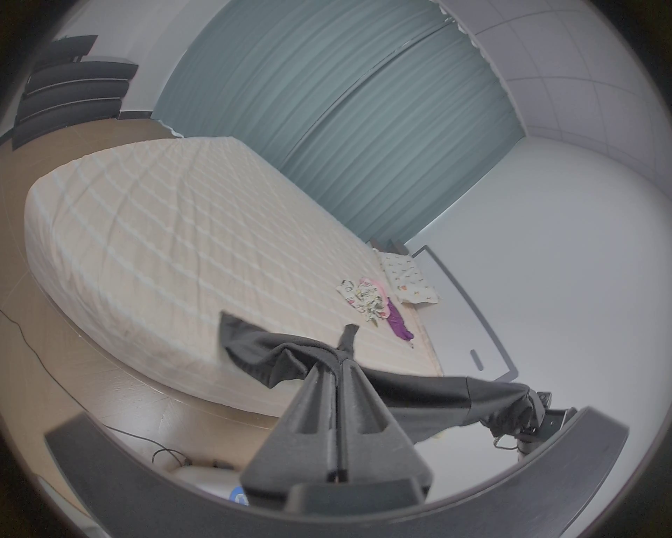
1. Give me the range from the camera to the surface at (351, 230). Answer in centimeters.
207.6 cm
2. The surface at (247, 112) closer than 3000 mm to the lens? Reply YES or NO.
YES
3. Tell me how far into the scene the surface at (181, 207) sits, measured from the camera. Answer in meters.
0.422 m
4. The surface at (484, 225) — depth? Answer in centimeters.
138.8 cm
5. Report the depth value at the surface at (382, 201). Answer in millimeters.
1880 mm
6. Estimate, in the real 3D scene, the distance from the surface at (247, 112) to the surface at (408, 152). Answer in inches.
63.3 in
